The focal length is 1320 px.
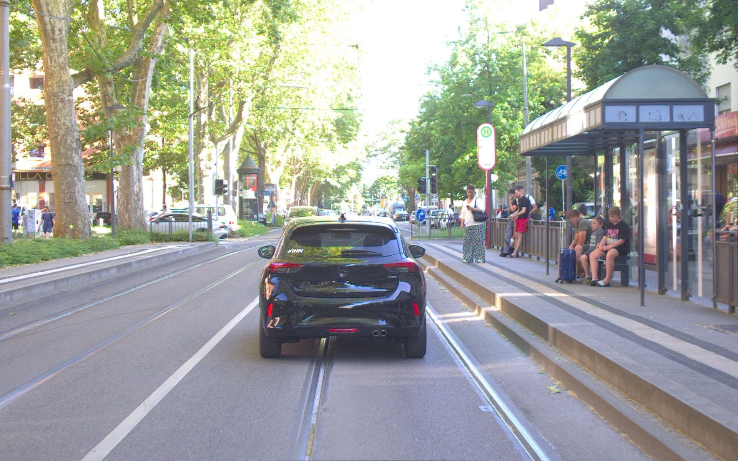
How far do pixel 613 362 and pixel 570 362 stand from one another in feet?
4.36

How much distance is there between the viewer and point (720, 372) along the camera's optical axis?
975cm

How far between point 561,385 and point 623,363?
1.11 metres

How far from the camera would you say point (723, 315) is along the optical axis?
591 inches

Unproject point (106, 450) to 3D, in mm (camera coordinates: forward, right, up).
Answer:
(8251, -1632, -1398)

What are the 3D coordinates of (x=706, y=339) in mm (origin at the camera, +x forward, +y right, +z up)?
(12119, 3128, -1038)

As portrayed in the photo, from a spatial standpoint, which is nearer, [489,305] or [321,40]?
[489,305]

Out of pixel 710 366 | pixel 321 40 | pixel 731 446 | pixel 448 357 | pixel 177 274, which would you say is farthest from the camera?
pixel 321 40

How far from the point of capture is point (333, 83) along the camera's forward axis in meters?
71.4

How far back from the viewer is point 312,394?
432 inches

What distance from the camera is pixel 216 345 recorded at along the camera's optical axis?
47.4 ft

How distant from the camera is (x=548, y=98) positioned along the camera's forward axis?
7676 cm

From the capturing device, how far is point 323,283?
12.7 m

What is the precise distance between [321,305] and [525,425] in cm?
355

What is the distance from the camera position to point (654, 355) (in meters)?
10.6

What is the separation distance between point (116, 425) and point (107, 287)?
1602 centimetres

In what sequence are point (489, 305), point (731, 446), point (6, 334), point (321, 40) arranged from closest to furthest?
1. point (731, 446)
2. point (6, 334)
3. point (489, 305)
4. point (321, 40)

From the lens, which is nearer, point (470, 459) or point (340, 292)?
point (470, 459)

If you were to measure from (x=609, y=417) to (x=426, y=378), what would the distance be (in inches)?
105

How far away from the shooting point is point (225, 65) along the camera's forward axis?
75.6 metres

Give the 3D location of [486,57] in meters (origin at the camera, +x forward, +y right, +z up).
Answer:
(77.11, 7.01, 9.80)

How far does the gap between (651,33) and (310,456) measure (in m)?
35.1

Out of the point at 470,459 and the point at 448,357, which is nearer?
the point at 470,459
